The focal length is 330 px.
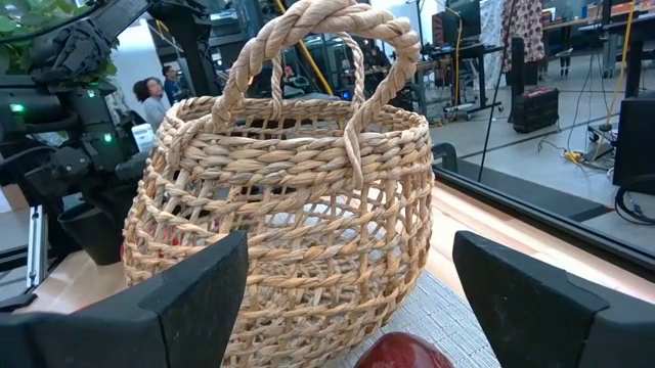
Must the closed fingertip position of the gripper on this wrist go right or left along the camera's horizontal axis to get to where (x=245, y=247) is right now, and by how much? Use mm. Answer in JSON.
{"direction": "left", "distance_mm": 35}

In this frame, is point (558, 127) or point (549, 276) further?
point (558, 127)

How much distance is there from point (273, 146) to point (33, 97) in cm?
39.3

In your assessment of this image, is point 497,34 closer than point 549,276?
No

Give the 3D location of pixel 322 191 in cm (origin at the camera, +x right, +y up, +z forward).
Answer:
(-0.1, -0.2, 17.7)

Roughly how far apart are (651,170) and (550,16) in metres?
3.597

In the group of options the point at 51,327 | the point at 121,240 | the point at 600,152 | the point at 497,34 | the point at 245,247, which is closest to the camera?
the point at 51,327

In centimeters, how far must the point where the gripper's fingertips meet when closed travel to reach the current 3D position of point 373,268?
9.7

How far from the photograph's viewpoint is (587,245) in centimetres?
36.2

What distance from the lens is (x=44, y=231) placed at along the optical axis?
0.608 metres

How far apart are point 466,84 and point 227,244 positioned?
16.757 feet

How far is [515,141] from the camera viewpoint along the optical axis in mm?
3448

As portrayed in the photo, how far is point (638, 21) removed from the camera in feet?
7.217

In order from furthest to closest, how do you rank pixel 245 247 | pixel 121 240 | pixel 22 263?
pixel 22 263 → pixel 121 240 → pixel 245 247

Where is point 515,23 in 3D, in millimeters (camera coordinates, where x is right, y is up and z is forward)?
(2328, 2024, 4030)

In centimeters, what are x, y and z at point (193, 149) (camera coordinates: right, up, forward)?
(-7.0, 2.0, 17.7)

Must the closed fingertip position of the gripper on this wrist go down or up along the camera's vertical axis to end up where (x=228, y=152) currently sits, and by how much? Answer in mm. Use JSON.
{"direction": "up", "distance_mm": 37}

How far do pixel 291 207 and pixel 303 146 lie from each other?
0.106ft

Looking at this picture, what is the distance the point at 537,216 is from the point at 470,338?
0.721 ft

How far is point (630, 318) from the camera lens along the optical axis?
2.19 inches

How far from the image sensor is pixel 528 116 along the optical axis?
141.40 inches

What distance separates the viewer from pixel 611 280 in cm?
31.6

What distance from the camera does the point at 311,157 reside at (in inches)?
6.87

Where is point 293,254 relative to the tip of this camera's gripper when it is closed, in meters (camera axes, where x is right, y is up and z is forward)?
(-0.028, -0.017, 0.070)

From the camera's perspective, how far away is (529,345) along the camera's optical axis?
7.5 cm

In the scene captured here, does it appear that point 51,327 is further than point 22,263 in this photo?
No

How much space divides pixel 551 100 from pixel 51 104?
14.145ft
